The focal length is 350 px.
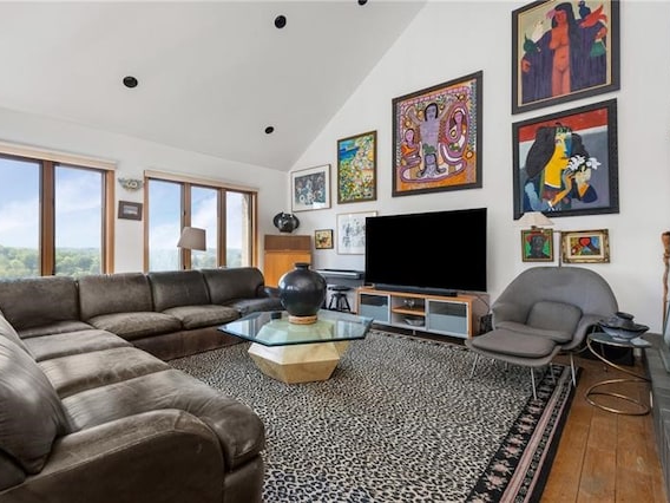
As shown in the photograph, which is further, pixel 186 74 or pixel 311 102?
pixel 311 102

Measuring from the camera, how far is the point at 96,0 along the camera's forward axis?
297cm

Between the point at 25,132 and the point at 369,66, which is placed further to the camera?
the point at 369,66

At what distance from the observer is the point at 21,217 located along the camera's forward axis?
3.73 metres

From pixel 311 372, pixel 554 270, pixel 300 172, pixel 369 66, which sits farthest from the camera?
pixel 300 172

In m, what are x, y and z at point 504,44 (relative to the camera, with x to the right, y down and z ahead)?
(1.98, -2.43, 4.16)

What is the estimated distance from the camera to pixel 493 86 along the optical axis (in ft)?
13.9

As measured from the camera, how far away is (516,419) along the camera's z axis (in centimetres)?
216

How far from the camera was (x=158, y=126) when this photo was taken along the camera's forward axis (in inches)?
177

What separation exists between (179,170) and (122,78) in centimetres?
144

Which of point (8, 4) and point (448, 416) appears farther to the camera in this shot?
point (8, 4)

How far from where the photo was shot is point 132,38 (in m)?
3.39

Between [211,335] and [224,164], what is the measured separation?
306 centimetres

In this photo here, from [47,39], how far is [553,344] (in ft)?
16.4

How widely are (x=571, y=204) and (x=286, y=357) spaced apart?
128 inches

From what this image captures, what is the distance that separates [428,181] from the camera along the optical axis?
471 cm

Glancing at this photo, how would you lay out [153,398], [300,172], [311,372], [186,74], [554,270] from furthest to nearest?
[300,172] > [186,74] > [554,270] > [311,372] > [153,398]

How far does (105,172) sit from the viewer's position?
171 inches

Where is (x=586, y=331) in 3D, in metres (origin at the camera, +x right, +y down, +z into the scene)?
(1.94, 0.61, 2.75)

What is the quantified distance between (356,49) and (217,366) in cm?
440

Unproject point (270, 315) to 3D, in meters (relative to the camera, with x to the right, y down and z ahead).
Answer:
(-0.61, 0.61, 3.29)

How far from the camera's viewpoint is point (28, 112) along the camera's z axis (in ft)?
12.1

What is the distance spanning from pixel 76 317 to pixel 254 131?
340cm
